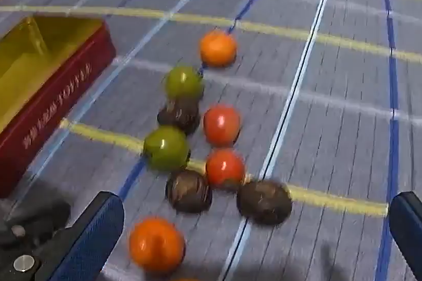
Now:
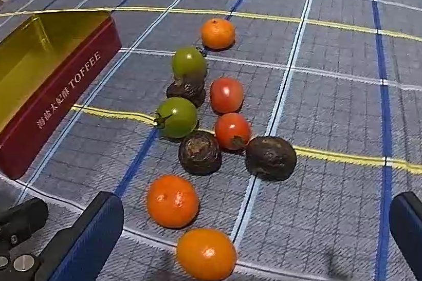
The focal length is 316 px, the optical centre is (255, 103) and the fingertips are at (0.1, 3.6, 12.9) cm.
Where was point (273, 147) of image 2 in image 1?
[267, 194]
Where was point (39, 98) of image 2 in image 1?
[29, 111]
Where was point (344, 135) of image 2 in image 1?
[347, 177]
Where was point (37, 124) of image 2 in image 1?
[22, 144]
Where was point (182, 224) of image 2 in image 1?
[165, 271]
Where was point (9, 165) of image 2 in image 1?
out of view
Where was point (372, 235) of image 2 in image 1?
out of view
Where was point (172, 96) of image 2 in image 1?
[163, 124]
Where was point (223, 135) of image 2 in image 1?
[215, 172]
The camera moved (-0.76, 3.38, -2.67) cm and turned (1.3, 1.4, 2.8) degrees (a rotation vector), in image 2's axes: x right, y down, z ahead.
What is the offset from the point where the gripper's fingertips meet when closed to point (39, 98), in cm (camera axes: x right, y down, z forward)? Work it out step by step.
Same point in image 1: (29, 111)
Lens distortion: too large to triangulate
Depth: about 26.0 cm
Right of the camera: about -21.4 cm
Down from the camera: about -0.4 cm
From the fingertips = (right, down, depth) - fingertips = (-21.4, -0.4, 26.0) - (0.1, 3.6, 12.9) = (-21.5, -4.0, 13.1) cm
Would the fingertips close on that exact spot? no
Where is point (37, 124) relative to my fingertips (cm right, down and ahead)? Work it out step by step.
Same point in image 1: (22, 144)
Lens distortion: too large to triangulate
Depth: about 25.9 cm
Right of the camera: about -21.7 cm
Down from the camera: about 2.1 cm
From the fingertips = (right, down, depth) - fingertips = (-21.7, 2.1, 25.9) - (0.1, 3.6, 12.9) = (-21.8, -1.5, 13.0) cm
Would the fingertips close on that exact spot? no
